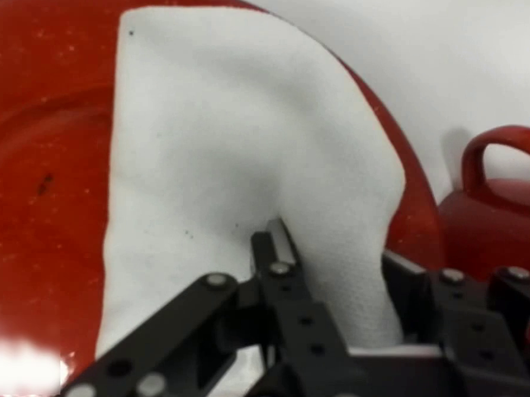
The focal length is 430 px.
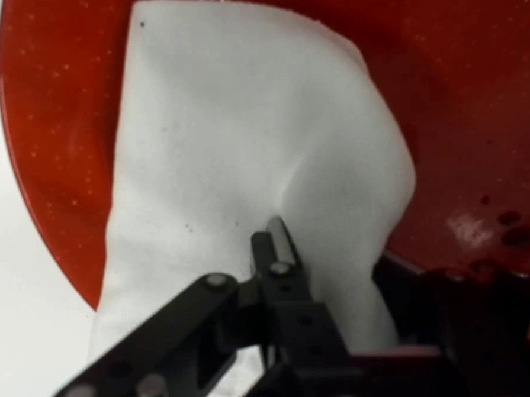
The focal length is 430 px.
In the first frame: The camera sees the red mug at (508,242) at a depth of 181 millimeters.
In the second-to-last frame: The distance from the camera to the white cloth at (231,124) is 157 millimeters.
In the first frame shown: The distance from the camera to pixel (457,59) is 226 millimeters.
